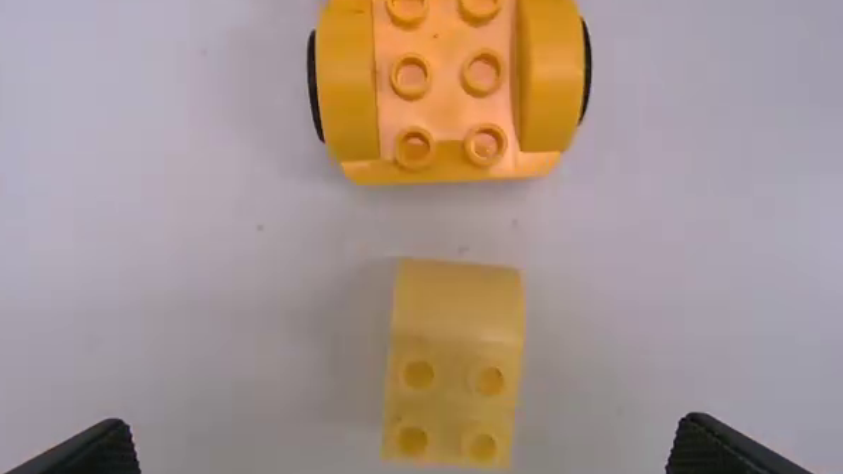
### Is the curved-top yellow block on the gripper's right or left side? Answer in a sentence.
For the curved-top yellow block, it's right.

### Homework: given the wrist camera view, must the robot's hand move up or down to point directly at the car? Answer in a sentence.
That's a move up.

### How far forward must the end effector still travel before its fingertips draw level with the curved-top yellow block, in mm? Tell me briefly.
Around 37 mm forward.

